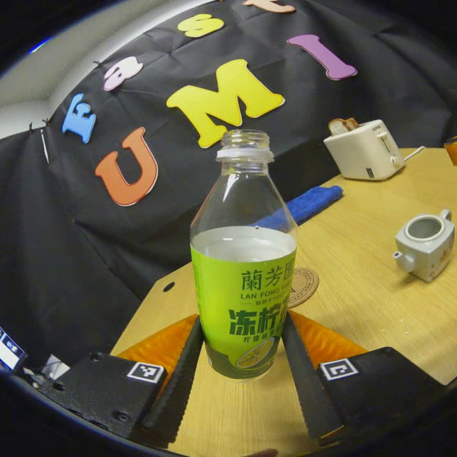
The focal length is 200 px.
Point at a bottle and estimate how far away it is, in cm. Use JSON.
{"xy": [244, 254], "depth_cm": 9.4}
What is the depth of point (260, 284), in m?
0.097
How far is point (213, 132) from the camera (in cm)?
56.5
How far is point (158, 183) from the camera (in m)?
0.648
